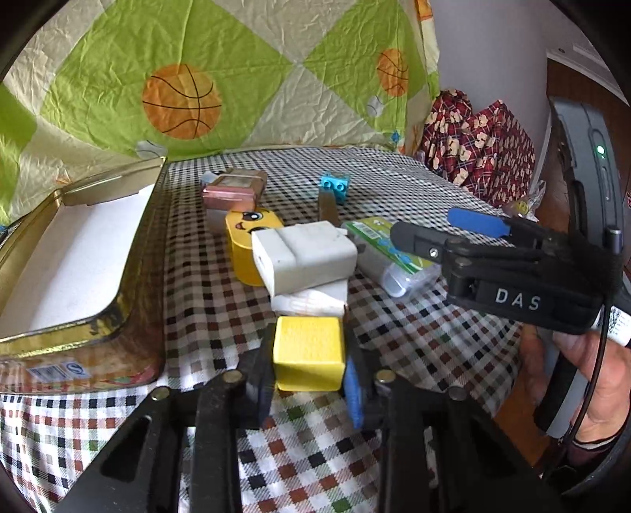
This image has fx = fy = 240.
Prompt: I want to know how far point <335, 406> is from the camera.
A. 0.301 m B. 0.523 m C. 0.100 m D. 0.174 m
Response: C. 0.100 m

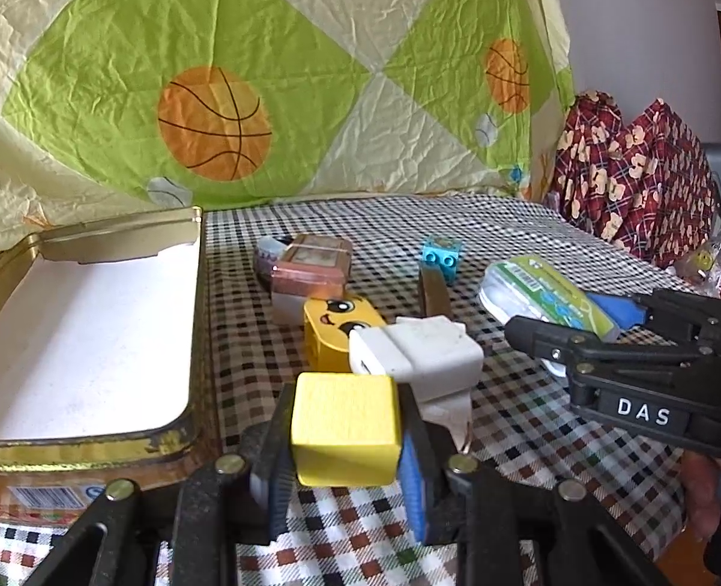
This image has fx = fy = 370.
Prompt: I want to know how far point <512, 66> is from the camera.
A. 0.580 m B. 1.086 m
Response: A. 0.580 m

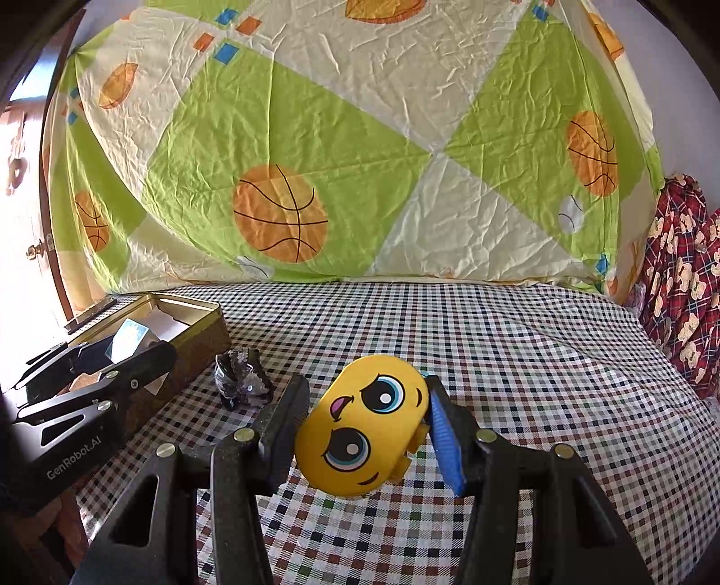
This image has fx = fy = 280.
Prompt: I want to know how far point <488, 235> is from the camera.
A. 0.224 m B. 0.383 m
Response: B. 0.383 m

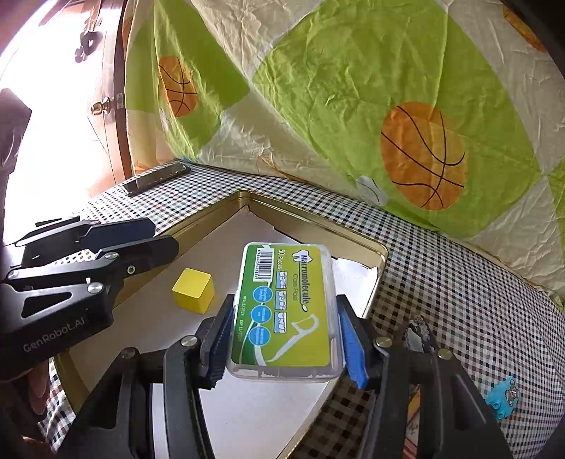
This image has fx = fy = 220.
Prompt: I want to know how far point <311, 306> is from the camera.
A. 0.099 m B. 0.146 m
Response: A. 0.099 m

